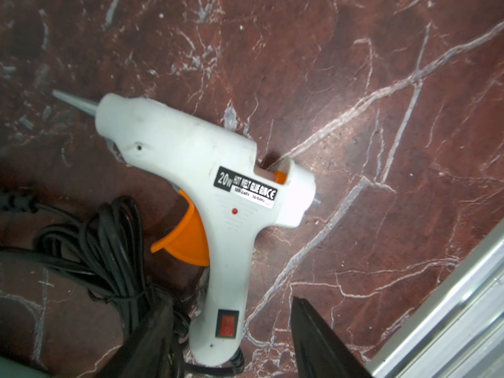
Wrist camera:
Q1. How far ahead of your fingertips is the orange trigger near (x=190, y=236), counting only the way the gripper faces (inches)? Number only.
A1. 1

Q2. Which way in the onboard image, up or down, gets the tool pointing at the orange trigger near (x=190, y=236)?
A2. up

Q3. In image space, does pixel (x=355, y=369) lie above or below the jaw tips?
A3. below

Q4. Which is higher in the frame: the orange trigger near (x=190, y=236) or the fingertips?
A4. the orange trigger near (x=190, y=236)

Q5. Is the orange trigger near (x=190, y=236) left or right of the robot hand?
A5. left

